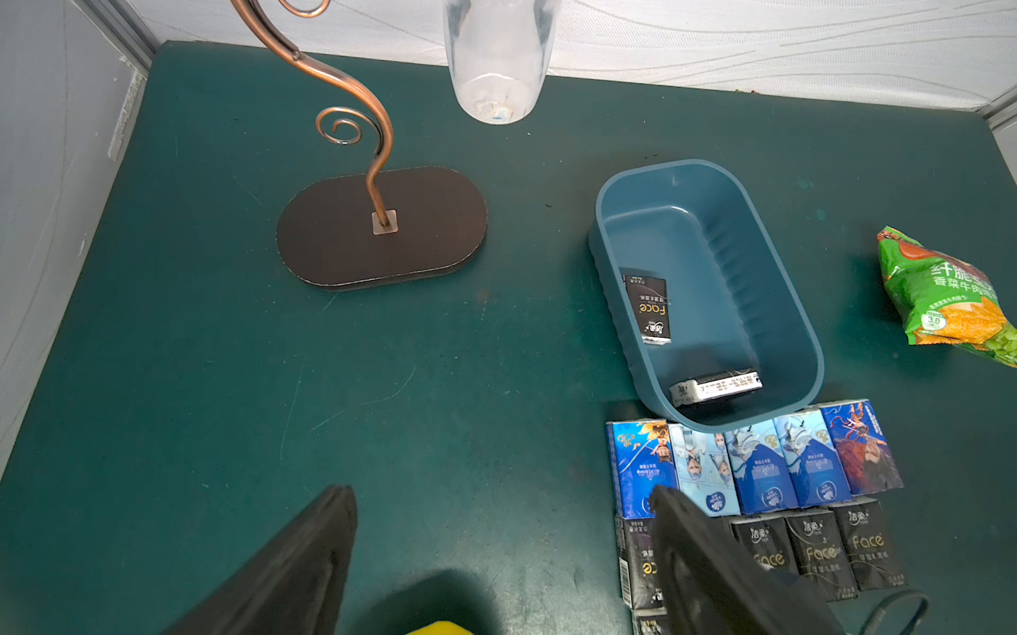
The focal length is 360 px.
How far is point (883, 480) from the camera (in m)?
0.321
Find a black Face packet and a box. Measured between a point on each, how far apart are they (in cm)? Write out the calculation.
Black Face packet: at (877, 567), depth ~ 30.9 cm
Box: at (810, 455), depth ~ 32.3 cm
Gap across the image ~ 9.8 cm
Depth gap = 32.3 - 30.9 = 1.4 cm
Straight-line distance = sqrt(gap across the image**2 + depth gap**2) = sqrt(9.8**2 + 1.4**2) = 9.9 cm
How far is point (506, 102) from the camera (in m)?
0.224
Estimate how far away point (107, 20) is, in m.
0.405
